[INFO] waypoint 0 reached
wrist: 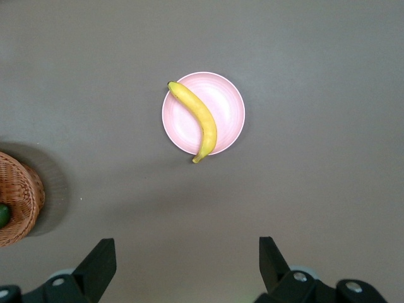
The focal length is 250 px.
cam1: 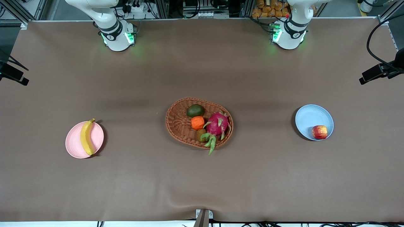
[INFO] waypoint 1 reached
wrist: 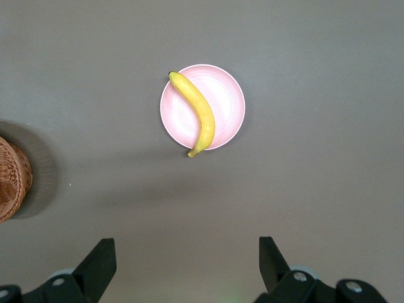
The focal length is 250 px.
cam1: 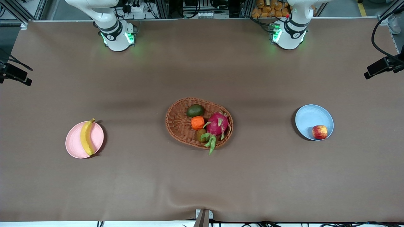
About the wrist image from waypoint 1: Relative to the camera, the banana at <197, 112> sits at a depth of 21 in.
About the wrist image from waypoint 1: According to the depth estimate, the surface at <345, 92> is 23 in from the camera.
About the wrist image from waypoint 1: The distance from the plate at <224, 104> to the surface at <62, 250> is 23 in.
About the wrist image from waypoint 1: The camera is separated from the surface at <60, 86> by 23 in.
